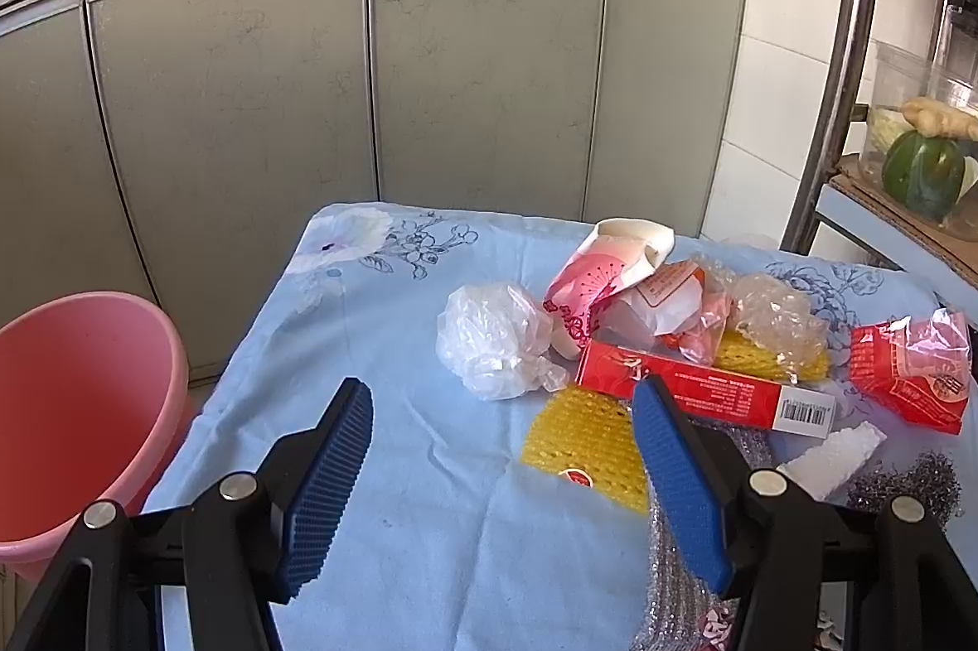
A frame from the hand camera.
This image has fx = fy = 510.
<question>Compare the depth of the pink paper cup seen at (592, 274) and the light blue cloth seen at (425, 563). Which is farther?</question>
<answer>It's the pink paper cup.</answer>
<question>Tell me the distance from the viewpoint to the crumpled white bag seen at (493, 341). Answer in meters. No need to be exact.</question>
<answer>Its depth is about 0.25 meters.</answer>
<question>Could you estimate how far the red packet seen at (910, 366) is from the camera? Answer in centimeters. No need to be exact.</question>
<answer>About 25 centimeters.</answer>
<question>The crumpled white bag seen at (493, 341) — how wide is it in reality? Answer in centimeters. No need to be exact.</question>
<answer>I'd say 6 centimeters.</answer>
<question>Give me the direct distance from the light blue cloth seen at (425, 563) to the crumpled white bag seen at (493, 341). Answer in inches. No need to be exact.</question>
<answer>Just about 4 inches.</answer>
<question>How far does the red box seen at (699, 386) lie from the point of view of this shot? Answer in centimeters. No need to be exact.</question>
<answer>It's roughly 23 centimeters from the lens.</answer>
